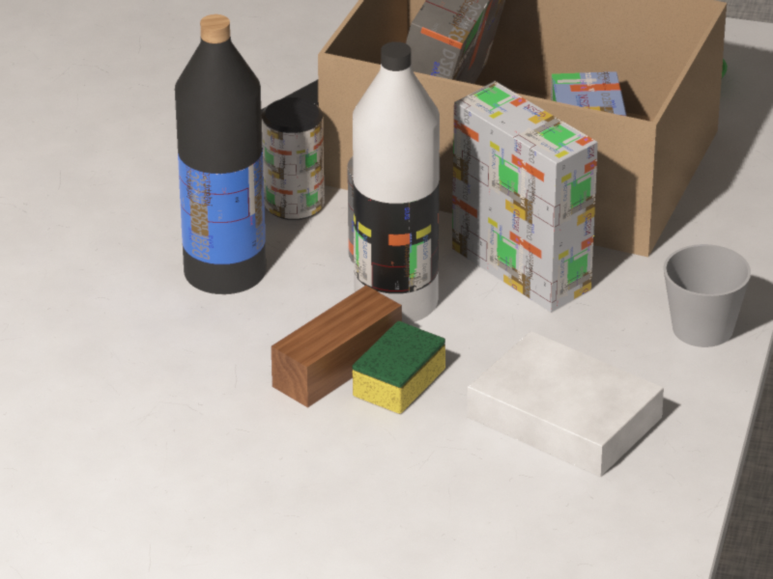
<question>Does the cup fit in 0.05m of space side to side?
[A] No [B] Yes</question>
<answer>A</answer>
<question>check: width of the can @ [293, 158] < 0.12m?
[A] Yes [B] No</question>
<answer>A</answer>
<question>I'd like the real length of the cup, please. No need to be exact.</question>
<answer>0.1m.</answer>
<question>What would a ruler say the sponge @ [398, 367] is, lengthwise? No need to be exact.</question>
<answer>0.1m.</answer>
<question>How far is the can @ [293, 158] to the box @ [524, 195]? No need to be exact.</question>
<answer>0.3m.</answer>
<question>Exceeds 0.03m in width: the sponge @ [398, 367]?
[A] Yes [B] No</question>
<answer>A</answer>
